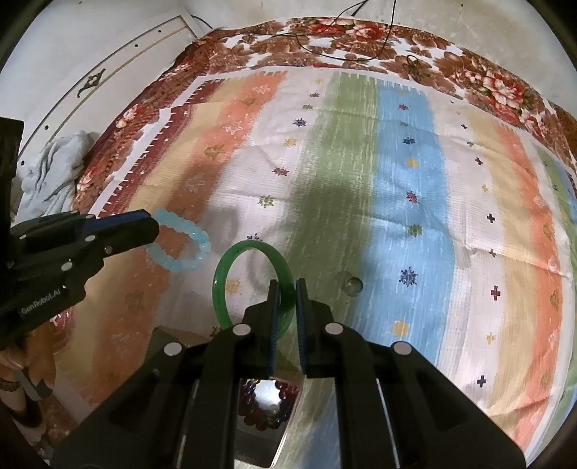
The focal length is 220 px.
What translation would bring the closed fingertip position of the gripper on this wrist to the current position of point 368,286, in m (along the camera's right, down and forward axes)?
(0.087, 0.022, 0.097)

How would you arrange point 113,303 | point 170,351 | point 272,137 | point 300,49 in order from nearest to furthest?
point 170,351
point 113,303
point 272,137
point 300,49

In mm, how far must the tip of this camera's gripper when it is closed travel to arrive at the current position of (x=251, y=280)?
126

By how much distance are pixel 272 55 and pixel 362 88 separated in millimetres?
348

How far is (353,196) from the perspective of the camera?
277 mm

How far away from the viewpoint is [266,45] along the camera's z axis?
1.802ft

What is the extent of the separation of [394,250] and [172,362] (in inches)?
9.61

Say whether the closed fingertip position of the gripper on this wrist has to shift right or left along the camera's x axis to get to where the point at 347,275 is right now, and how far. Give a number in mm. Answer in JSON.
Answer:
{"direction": "right", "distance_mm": 64}

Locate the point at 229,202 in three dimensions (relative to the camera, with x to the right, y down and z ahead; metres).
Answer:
(-0.081, -0.043, 0.298)

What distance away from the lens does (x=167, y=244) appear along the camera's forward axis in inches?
11.08

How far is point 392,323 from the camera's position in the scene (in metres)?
0.204

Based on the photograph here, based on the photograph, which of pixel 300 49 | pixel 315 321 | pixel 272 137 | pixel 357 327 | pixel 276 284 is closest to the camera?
pixel 315 321

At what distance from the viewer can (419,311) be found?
203 millimetres

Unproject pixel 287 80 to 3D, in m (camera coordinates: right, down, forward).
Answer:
(-0.002, -0.366, 0.438)

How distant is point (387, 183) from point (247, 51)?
683 millimetres

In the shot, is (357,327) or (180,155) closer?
(357,327)

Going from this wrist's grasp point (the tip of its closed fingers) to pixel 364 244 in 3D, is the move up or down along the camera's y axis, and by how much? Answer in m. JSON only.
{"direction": "up", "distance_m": 0.024}

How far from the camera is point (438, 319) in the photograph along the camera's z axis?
19.4cm

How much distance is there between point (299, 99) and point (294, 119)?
0.077 meters

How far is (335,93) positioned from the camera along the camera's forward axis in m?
0.389

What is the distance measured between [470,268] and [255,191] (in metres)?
0.310

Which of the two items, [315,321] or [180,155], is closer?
[315,321]

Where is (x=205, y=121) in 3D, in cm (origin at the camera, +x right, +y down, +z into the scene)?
(-17.5, -23.7, 40.3)

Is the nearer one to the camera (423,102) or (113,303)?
(113,303)

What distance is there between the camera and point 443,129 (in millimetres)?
317

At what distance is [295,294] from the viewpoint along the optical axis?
118 mm

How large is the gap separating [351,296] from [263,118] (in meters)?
0.340
